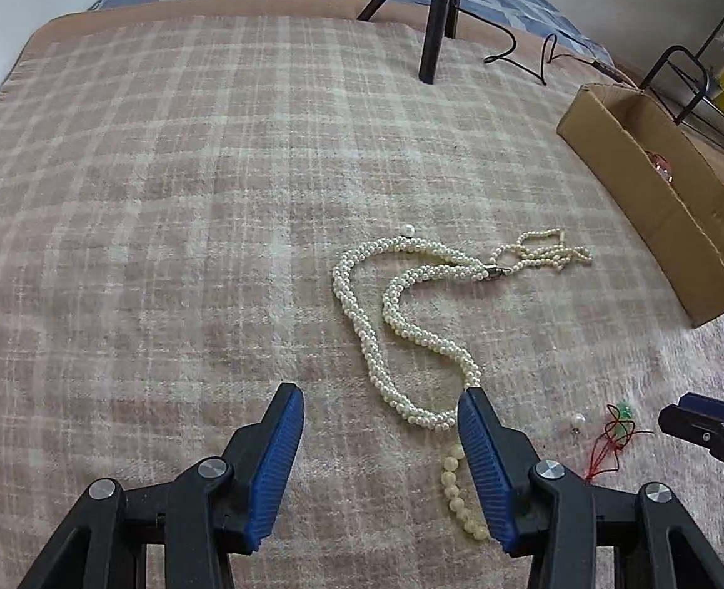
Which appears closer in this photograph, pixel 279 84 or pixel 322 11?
pixel 279 84

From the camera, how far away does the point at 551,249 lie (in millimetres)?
256

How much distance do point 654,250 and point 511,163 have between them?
16.4 cm

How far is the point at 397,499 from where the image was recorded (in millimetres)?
170

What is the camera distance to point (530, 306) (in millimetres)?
232

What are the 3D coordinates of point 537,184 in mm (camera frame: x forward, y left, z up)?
(291, -147, 92)

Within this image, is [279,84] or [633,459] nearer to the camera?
[633,459]

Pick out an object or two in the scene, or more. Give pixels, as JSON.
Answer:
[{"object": "twisted pearl necklace", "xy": [394, 315]}]

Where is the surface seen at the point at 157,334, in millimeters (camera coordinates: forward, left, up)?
(180, 106, -21)

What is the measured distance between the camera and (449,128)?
0.30 m

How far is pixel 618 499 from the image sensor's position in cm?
6.0

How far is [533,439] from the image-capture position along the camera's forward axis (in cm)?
19.4

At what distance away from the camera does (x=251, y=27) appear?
0.33 meters

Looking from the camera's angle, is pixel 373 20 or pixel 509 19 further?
pixel 509 19

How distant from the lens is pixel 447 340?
21.1cm

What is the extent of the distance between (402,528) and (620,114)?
1.647ft

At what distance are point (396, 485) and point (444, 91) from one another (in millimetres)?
331
